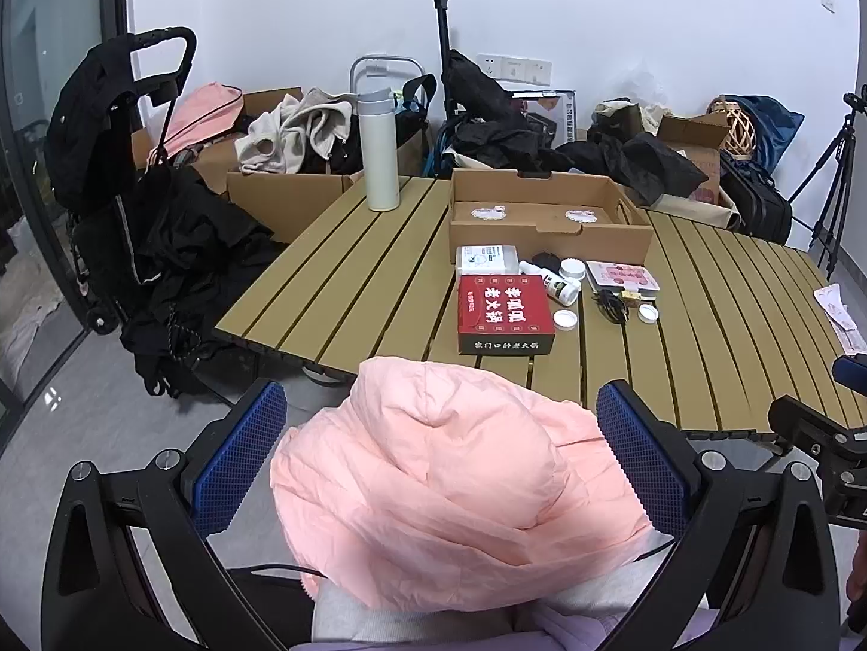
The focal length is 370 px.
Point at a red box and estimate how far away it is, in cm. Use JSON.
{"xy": [503, 311], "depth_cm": 41.3}
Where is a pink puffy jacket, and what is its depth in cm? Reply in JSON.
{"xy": [447, 486], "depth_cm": 22.0}
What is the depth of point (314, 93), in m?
0.865
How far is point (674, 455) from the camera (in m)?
0.064
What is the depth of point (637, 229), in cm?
48.6
